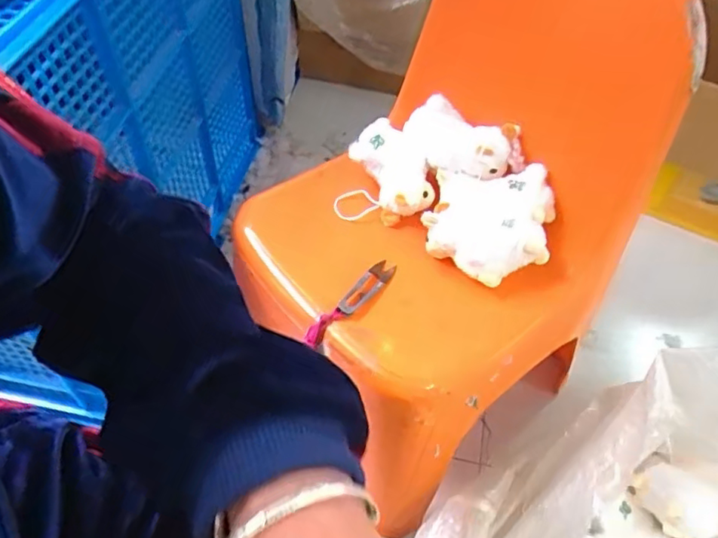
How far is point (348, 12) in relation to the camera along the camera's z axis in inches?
41.51

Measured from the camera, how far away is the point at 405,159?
2.190ft

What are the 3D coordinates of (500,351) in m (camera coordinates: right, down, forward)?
(0.140, 0.082, 0.578)

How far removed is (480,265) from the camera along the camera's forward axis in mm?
599

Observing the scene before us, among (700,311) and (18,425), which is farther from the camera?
(700,311)

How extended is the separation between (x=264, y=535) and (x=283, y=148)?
999mm

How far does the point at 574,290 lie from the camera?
2.046ft

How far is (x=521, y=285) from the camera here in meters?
0.61

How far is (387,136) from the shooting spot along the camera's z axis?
2.216 ft

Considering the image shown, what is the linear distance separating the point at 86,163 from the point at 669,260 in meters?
1.11

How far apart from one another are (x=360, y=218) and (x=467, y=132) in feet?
0.51

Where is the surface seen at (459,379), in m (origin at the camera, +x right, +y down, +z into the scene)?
(0.095, 0.104, 0.548)

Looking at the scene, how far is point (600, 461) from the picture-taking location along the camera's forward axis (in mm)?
590

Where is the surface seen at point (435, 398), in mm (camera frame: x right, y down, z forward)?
(71, 120, 539)

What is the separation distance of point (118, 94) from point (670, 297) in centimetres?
106.8

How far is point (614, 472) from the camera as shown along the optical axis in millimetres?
564

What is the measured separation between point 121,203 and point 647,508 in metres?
0.66

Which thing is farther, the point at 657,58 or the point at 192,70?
the point at 192,70

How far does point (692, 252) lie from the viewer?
3.604 feet

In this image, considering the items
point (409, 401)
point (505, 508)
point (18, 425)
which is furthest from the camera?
point (505, 508)

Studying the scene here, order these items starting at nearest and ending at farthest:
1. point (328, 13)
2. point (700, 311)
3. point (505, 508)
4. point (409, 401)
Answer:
point (409, 401) < point (505, 508) < point (328, 13) < point (700, 311)

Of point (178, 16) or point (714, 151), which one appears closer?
point (178, 16)

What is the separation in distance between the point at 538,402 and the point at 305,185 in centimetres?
51.8
